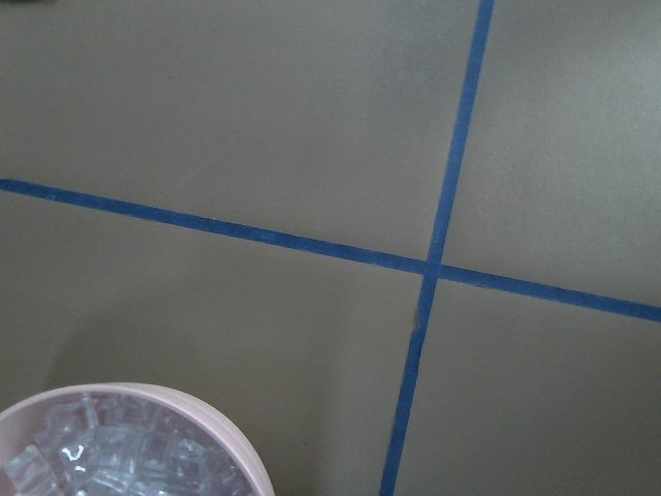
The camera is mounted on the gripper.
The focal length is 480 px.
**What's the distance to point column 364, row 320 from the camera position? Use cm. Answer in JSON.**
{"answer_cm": 34.2}

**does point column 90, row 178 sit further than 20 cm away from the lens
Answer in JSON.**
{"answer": true}

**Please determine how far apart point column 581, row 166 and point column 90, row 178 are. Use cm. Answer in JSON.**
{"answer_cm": 36.0}

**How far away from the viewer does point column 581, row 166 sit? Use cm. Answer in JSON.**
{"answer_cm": 33.5}

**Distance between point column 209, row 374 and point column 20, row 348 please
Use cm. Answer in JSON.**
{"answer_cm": 14.9}

